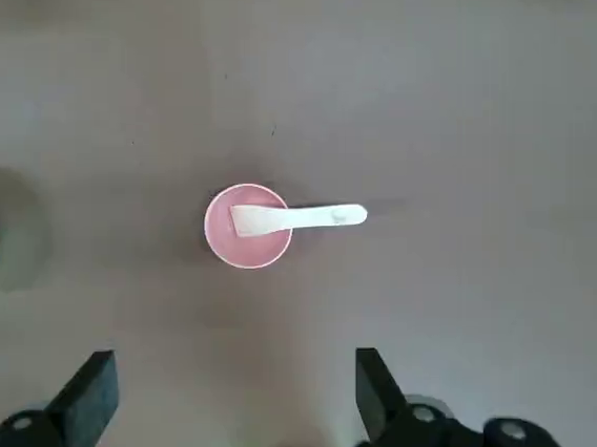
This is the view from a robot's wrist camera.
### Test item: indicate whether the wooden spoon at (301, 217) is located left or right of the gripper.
Right.

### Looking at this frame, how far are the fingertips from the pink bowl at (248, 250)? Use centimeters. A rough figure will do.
43 cm.

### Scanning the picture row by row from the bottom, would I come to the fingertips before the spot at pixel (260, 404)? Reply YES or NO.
NO.

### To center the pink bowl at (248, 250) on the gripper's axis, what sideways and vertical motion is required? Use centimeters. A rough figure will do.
1 cm left, then 5 cm down.

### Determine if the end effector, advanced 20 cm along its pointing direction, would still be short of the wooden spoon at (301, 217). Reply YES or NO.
YES.

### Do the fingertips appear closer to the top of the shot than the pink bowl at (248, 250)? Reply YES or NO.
NO.

